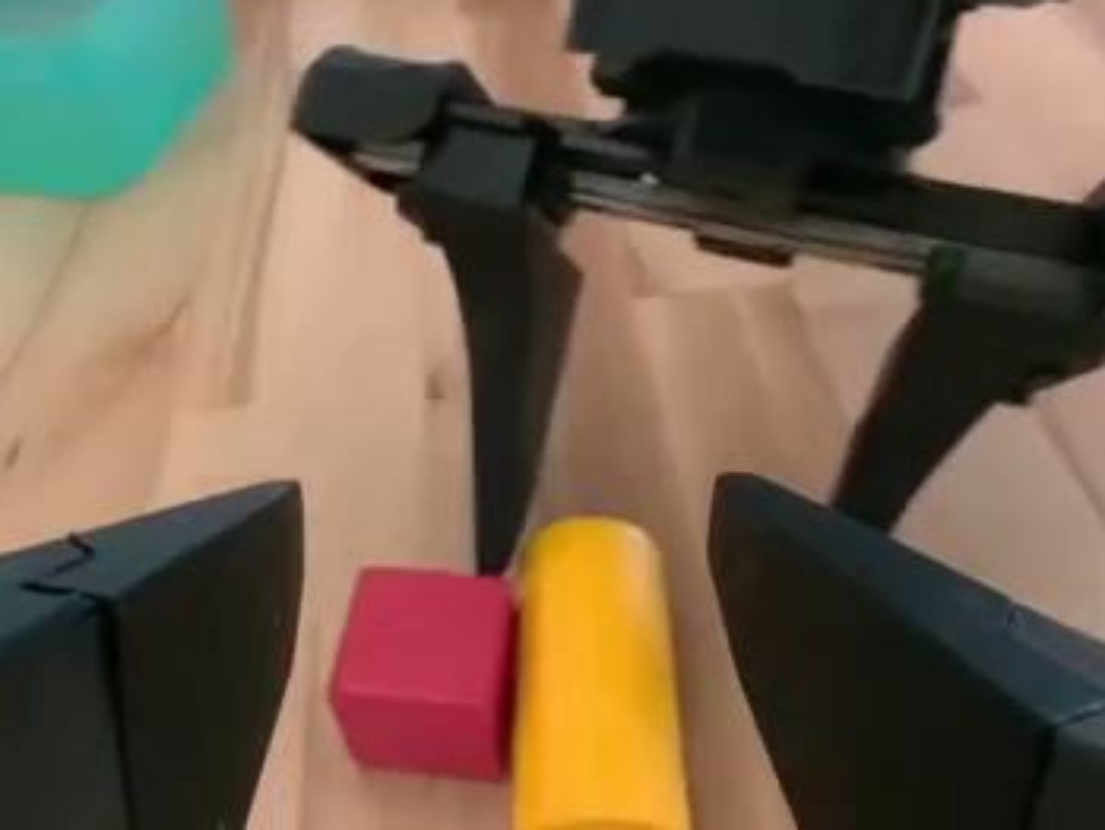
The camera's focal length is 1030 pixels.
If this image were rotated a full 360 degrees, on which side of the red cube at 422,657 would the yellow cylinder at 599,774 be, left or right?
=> Right
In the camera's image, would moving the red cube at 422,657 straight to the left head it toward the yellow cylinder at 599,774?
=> No
